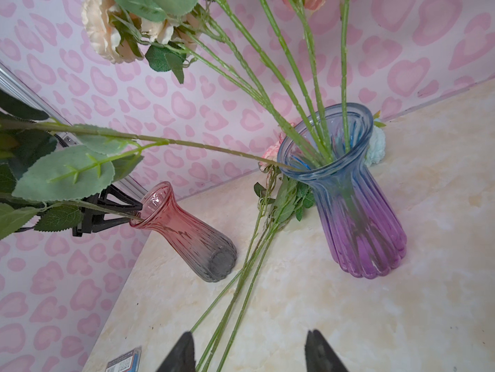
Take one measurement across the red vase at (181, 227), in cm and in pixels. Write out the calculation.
Real span ≈ 22.5 cm
Edge pixels: (142, 198), (233, 266)
Span in pixels = √((233 - 142)² + (266 - 198)²) = 114 px
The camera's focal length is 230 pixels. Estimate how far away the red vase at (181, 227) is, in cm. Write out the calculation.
Distance = focal length × real span / span in pixels = 230 × 22.5 / 114 = 45.4 cm
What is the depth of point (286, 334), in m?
0.371
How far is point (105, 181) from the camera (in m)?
0.161
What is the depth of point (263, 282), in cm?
45.4
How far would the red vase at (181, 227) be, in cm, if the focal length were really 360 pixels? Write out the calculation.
Distance = focal length × real span / span in pixels = 360 × 22.5 / 114 = 71.1 cm
